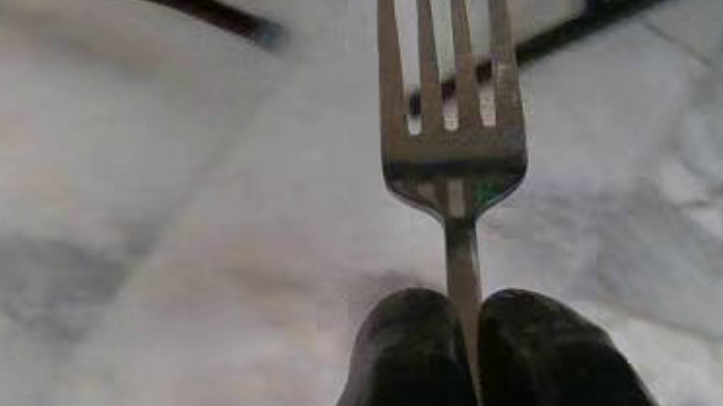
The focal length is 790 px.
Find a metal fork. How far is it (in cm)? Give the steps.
Location: (449, 171)
Opposite edges: (384, 162), (525, 154)
Apparent span = sqrt((525 - 384)**2 + (162 - 154)**2) = 141 px
Physical span ~ 2.2 cm
Distance from the camera = focal length * physical span / apparent span = 790 * 2.2 / 141 = 12.3 cm
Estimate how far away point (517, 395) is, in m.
0.074
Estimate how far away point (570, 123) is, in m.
0.681
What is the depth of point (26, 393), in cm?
61.6
